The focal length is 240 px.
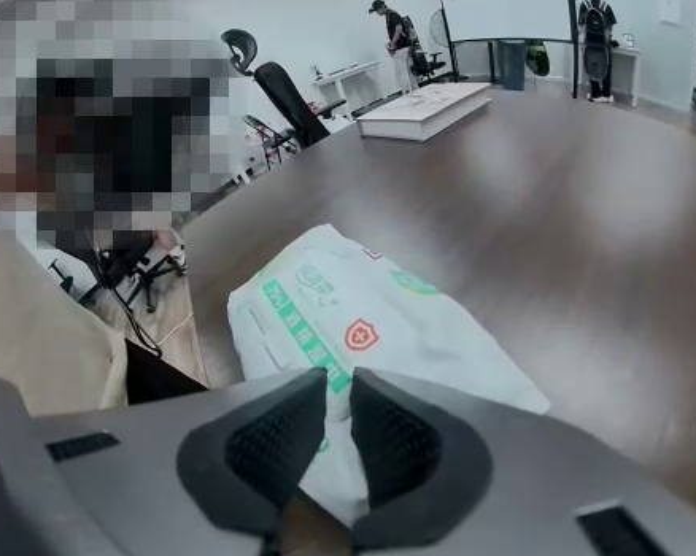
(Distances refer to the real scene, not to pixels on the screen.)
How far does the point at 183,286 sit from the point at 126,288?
923mm

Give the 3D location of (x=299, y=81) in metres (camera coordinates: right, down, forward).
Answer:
(-0.661, -2.697, 2.641)

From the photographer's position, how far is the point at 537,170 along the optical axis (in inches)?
8.84

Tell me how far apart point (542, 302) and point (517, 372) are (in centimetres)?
7.5

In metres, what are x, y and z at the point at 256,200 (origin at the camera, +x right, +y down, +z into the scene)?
(-0.162, -0.135, 0.392)

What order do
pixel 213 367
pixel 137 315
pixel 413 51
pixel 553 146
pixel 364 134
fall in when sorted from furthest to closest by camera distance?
pixel 413 51
pixel 137 315
pixel 364 134
pixel 553 146
pixel 213 367

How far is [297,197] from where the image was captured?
34.7 cm

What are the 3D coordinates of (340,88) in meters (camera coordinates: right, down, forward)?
(-0.080, -2.510, 2.613)

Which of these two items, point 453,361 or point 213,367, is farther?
point 213,367

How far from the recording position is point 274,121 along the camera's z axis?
275.2cm

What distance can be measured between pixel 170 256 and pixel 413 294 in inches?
86.89

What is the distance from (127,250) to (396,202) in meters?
2.096

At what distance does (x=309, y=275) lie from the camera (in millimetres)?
159

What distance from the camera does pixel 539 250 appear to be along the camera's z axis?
0.167 m

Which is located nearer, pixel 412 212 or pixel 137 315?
pixel 412 212

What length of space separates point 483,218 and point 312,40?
393.4 cm

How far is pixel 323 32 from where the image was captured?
2.380 metres

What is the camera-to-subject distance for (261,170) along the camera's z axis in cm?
289.6

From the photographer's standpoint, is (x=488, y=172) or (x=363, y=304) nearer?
(x=363, y=304)

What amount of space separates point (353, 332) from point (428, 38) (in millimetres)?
5623

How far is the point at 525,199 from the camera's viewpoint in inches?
8.06

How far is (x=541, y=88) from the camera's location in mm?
2383

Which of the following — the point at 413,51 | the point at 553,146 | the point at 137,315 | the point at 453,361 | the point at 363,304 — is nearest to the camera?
the point at 453,361
